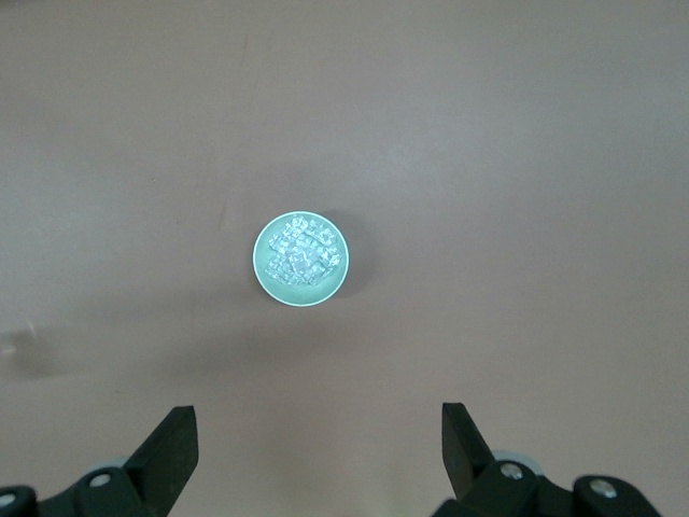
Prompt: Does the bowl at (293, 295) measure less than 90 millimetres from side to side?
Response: Nope

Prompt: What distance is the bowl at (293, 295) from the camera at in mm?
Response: 605 millimetres

